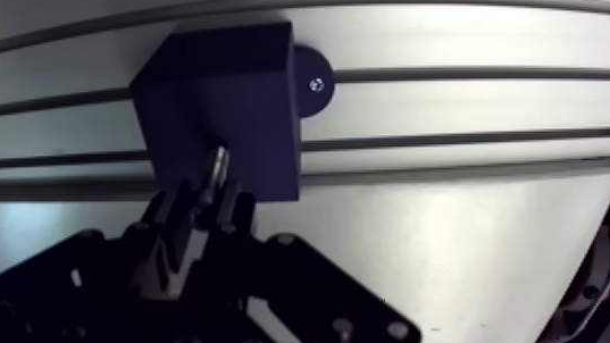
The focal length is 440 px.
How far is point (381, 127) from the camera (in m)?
0.28
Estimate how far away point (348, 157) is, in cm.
29.6
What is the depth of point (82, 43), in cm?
25.2
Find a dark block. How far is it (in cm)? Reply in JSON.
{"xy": [212, 84], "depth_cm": 19.1}
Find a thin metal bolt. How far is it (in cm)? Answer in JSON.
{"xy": [316, 83], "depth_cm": 25.1}
